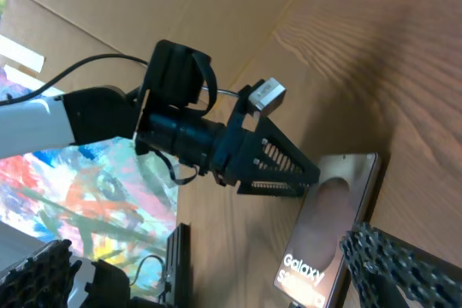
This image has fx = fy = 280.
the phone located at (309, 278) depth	26.2 centimetres
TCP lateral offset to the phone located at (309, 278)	10.5 centimetres right
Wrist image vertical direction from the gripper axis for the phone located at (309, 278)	down
